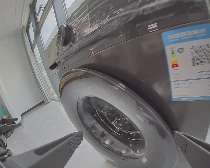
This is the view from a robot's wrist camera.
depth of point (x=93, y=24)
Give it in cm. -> About 16.7 centimeters.
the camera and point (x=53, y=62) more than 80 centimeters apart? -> No.
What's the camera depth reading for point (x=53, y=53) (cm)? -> About 33.7 centimeters.
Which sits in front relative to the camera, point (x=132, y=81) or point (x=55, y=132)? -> Point (x=132, y=81).
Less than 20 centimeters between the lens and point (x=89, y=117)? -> No.
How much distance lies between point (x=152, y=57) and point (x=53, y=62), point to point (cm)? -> About 36.2 centimeters.
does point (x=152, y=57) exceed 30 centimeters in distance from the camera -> No.
